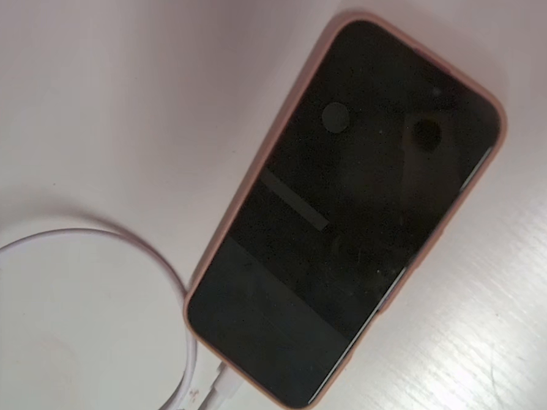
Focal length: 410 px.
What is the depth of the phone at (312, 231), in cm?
16.7
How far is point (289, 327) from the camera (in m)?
0.18
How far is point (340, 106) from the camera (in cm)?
16.1
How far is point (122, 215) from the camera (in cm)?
20.0
